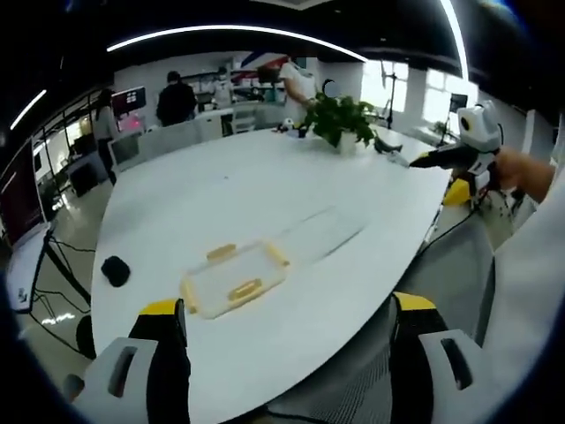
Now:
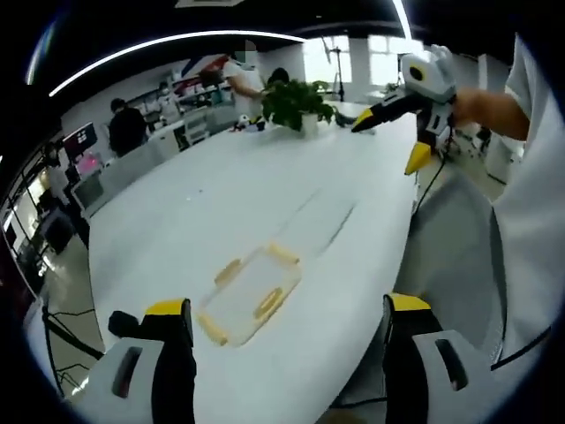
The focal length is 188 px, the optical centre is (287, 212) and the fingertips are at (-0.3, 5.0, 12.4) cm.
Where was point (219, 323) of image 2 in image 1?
[196, 294]
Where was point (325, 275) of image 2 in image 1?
[308, 284]
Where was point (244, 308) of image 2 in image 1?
[222, 289]
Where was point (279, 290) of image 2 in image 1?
[258, 282]
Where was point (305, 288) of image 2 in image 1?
[286, 289]
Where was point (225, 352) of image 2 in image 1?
[191, 321]
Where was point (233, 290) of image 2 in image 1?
[221, 271]
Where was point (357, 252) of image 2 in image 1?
[348, 272]
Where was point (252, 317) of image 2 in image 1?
[226, 298]
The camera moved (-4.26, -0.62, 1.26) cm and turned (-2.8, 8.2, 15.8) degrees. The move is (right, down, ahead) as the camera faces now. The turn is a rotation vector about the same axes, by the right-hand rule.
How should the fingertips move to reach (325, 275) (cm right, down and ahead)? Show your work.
Same point in image 1: (308, 284)
Lens distortion: small
Corrected for the turn = (308, 284) rotated by (2.8, -8.2, -15.8) degrees = (298, 268)
Shift in x = 298 - 325 = -27 px
Pixels from centre = 298 - 287 = 11 px
Depth = (focal length * move right - pixels from centre * move ahead) / shift = (188 * (-4.26) - 11 * 1.26) / (-27) = (-800.88 - 13.86) / (-27) = -814.74 / (-27) = 30.2 cm
Right of the camera ≈ 6.5 cm
Down from the camera ≈ 10.6 cm
From the fingertips = (right, down, depth) - fingertips = (6.5, 10.6, 30.2) - (-0.3, 5.0, 12.4) = (6.8, 5.6, 17.8) cm
Between the fingers? no
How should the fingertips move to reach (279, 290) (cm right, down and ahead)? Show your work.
Same point in image 1: (258, 282)
Lens distortion: small
Corrected for the turn = (258, 282) rotated by (2.8, -8.2, -15.8) degrees = (250, 282)
Shift in x = 250 - 279 = -29 px
Pixels from centre = 250 - 287 = -37 px
Depth = (focal length * move right - pixels from centre * move ahead) / shift = (188 * (-4.26) - (-37) * 1.26) / (-29) = (-800.88 - (-46.62)) / (-29) = -754.26 / (-29) = 26.0 cm
Right of the camera ≈ -1.2 cm
Down from the camera ≈ 11.4 cm
From the fingertips = (right, down, depth) - fingertips = (-1.2, 11.4, 26.0) - (-0.3, 5.0, 12.4) = (-0.9, 6.4, 13.6) cm
Between the fingers? no
